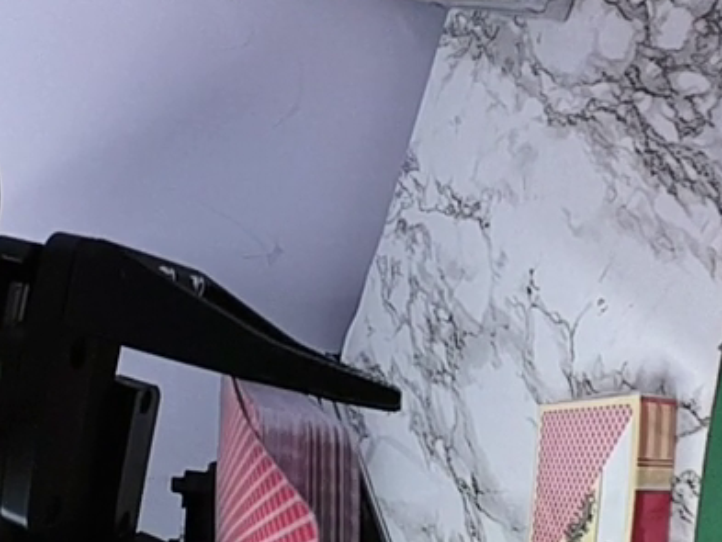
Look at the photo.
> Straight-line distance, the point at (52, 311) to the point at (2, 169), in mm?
468 mm
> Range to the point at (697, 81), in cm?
23.1 cm
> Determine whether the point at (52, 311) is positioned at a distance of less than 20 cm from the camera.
yes
